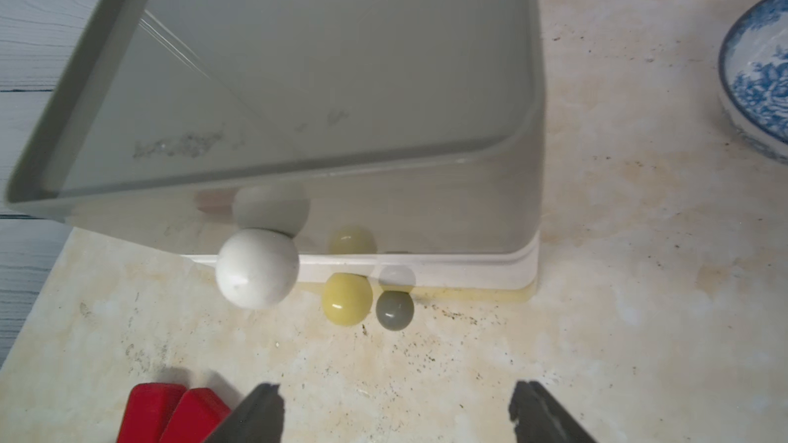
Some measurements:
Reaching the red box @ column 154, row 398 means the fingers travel 23.4 centimetres left, 21.2 centimetres down and 13.9 centimetres forward.
